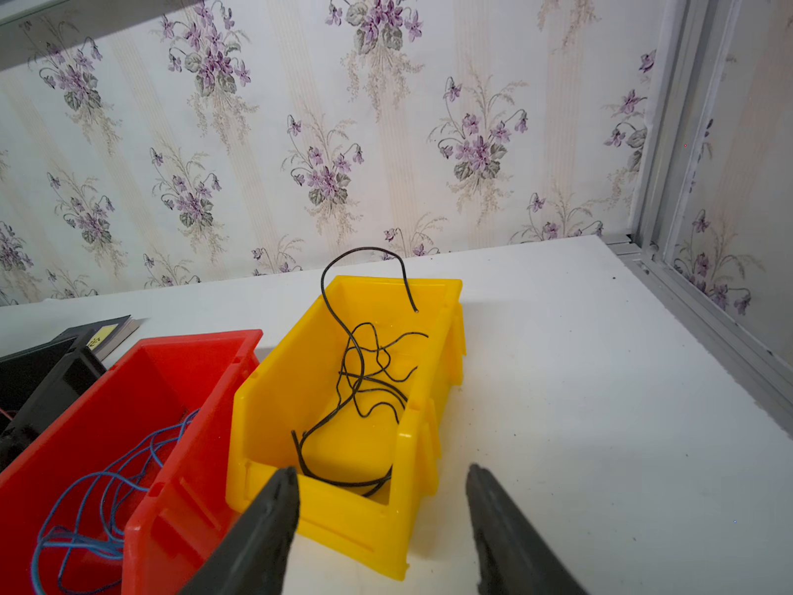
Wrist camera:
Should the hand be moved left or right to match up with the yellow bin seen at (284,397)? Left, as far as I can tell.
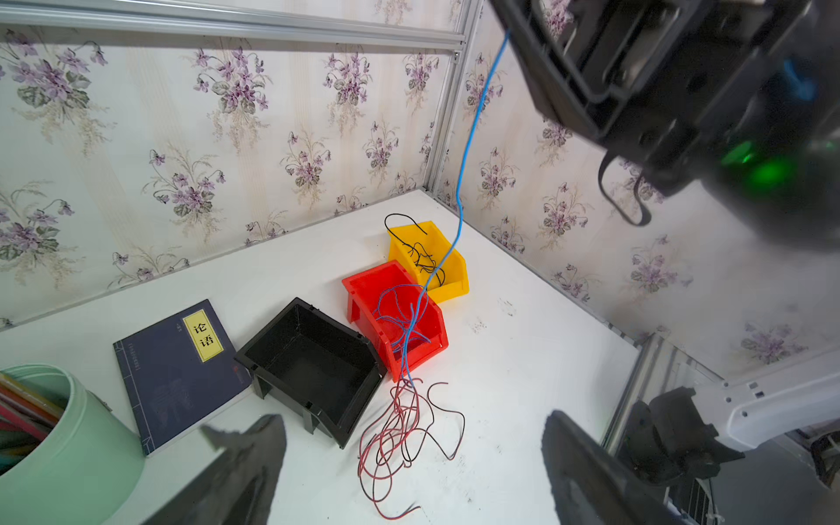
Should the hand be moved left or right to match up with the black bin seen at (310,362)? Left, as far as I can tell.
